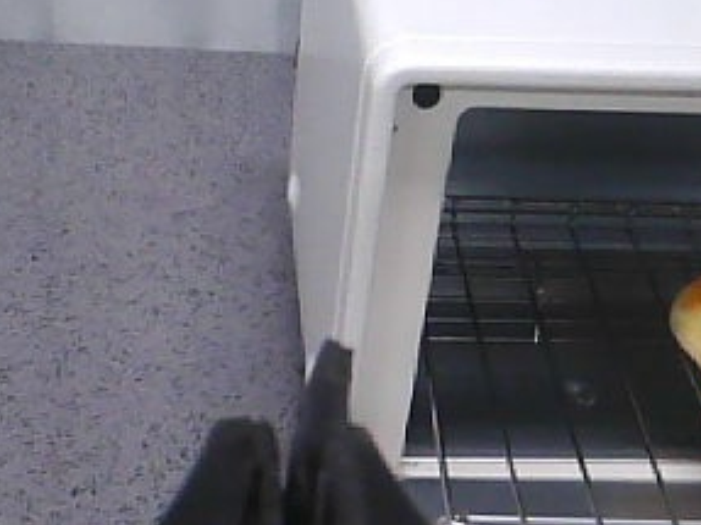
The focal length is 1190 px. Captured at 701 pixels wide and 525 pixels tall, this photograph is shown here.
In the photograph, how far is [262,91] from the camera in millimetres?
715

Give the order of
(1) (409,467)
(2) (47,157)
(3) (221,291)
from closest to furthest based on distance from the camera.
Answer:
(1) (409,467) < (3) (221,291) < (2) (47,157)

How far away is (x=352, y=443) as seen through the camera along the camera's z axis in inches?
4.40

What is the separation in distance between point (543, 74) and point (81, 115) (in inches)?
16.36

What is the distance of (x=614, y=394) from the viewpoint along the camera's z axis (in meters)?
0.47

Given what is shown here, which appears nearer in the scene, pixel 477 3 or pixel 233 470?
pixel 233 470

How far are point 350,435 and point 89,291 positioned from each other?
448mm

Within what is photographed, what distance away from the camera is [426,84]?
31.6 cm

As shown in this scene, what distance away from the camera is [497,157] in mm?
554

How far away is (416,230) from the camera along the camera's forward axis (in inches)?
13.56

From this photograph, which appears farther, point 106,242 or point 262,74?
point 262,74

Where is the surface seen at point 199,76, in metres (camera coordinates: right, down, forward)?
(-0.092, -0.113, 0.722)

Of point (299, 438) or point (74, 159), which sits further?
point (74, 159)

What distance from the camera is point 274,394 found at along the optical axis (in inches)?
19.67

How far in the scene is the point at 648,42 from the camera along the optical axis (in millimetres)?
324

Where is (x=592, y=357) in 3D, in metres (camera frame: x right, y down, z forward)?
(0.098, 0.039, 0.493)

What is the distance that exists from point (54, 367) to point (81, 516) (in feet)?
0.28

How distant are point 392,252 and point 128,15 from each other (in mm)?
443

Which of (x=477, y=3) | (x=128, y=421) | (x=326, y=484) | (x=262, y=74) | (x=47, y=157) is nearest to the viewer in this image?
(x=326, y=484)

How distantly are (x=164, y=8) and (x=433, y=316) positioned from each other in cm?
32.5

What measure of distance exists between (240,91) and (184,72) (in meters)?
0.04

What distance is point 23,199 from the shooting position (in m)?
0.60

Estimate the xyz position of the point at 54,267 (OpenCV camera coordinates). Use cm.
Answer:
(-13.9, 0.2, 55.7)
